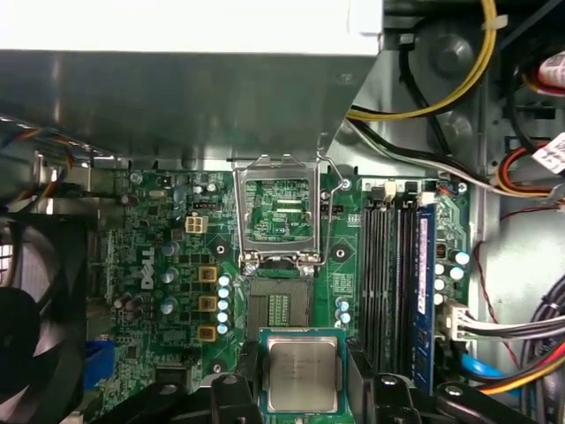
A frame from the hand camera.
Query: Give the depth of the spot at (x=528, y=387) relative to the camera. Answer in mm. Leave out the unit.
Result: 170
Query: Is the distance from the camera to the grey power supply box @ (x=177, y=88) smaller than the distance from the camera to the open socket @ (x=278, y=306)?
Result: Yes.
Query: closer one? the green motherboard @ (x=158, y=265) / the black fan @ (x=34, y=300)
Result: black fan
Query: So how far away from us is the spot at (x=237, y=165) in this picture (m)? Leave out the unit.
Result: 0.23
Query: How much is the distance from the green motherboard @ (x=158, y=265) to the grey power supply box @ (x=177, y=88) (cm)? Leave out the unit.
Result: 15
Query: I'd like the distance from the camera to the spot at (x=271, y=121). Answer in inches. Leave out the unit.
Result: 5
